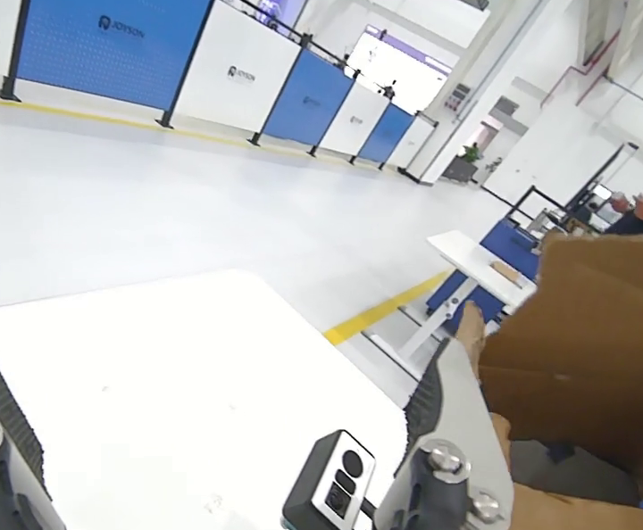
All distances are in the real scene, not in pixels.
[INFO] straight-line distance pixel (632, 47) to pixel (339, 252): 5.72 metres
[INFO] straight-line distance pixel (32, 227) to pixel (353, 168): 5.13 metres
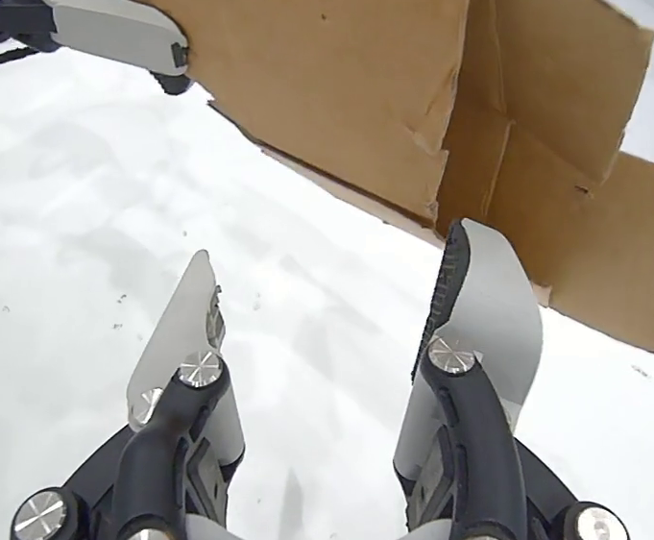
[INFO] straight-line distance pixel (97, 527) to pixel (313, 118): 0.12 metres
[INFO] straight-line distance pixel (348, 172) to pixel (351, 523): 0.19 metres
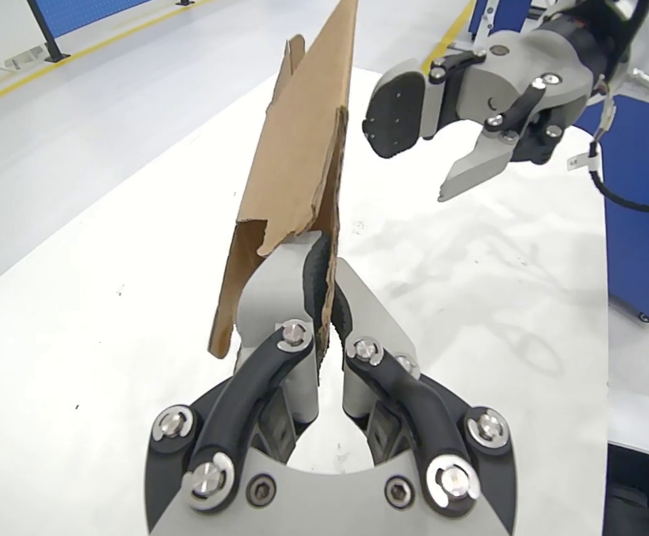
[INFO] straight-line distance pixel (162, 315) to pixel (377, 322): 0.28 metres
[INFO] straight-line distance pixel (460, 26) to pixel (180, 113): 2.65 metres
